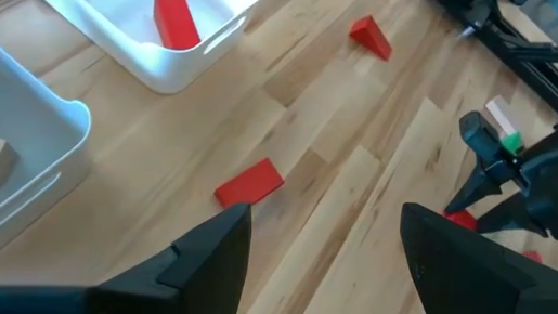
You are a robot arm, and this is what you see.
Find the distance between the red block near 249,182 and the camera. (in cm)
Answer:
It's about 33.2 cm away.
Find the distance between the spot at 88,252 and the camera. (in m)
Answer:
Roughly 0.282 m.
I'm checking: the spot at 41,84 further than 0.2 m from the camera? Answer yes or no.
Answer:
Yes
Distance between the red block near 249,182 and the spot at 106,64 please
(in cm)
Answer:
Around 17.7 cm.
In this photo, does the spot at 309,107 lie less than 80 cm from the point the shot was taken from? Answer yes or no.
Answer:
Yes
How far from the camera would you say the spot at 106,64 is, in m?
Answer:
Maybe 0.343 m.
